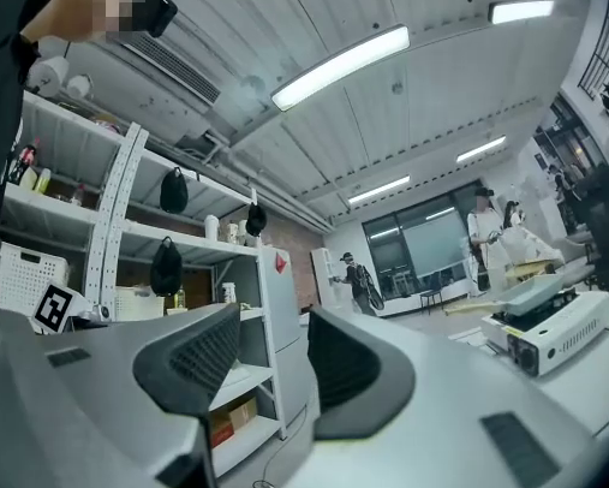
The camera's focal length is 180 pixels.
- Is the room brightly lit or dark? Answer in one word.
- Bright
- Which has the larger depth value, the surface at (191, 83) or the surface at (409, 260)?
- The surface at (409, 260)
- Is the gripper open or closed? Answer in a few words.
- Open, with a gap between the fingers
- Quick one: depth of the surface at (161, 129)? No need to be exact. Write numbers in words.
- Forty-four inches
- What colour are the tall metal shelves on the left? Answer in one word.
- White
